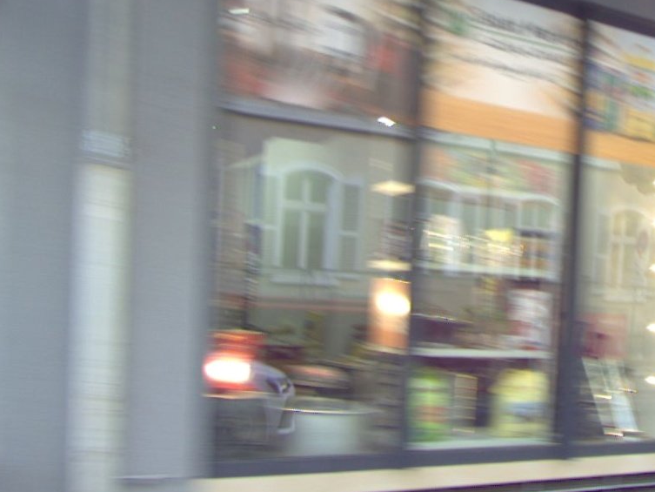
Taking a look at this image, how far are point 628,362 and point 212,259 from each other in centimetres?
325

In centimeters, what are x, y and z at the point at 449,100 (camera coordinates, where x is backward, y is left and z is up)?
(-489, -70, 78)

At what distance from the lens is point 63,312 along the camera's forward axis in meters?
3.95

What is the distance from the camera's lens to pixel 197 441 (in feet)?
13.7

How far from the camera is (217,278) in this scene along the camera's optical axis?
16.6 ft

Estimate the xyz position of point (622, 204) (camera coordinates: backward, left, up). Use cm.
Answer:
(-638, -225, 31)

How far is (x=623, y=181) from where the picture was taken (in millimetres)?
6400

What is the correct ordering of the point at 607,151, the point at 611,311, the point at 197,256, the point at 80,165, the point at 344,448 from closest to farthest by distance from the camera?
the point at 80,165, the point at 197,256, the point at 344,448, the point at 607,151, the point at 611,311

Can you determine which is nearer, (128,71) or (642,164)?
(128,71)

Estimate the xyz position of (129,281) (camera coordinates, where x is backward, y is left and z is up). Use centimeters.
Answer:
(-405, 90, -17)

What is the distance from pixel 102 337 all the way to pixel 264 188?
1035cm

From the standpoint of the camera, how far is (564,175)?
17.2 feet

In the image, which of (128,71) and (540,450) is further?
(540,450)

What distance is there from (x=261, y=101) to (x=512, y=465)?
2481mm

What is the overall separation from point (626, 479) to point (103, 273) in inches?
153

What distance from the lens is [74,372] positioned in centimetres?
383

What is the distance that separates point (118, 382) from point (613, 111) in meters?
3.40

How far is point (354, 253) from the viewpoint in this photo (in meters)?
11.9

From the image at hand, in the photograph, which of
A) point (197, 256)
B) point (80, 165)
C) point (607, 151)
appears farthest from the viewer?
point (607, 151)

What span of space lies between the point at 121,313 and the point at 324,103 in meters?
1.49

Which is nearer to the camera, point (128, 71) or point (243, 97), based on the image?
point (128, 71)

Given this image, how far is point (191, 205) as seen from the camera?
4.18 metres

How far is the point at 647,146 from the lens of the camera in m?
5.54
